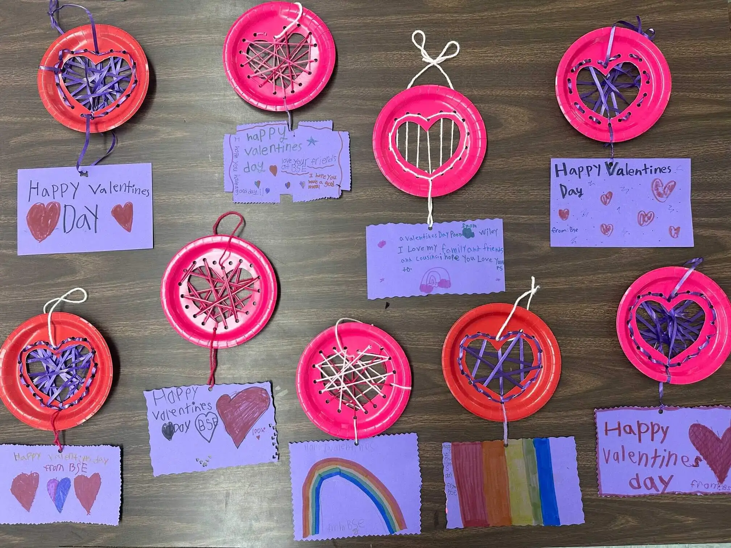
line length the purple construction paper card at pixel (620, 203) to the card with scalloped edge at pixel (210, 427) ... 0.720 metres.
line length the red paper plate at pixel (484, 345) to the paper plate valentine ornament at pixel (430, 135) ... 0.335 metres.
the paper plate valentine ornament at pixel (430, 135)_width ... 0.177 metres.
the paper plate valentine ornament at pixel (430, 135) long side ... 0.299 metres.
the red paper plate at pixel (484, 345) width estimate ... 0.178 metres.
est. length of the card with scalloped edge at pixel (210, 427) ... 0.189 metres.
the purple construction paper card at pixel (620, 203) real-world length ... 0.215 metres.
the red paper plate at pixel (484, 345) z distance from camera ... 1.002 metres.
